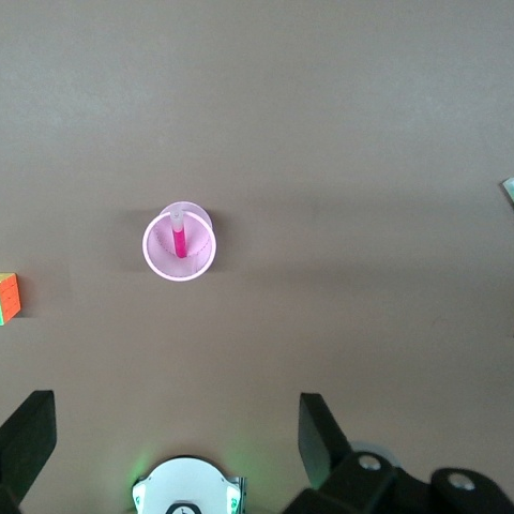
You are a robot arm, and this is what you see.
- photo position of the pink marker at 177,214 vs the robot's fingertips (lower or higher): higher
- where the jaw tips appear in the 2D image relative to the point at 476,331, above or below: below
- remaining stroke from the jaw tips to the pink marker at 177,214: 13.3 inches
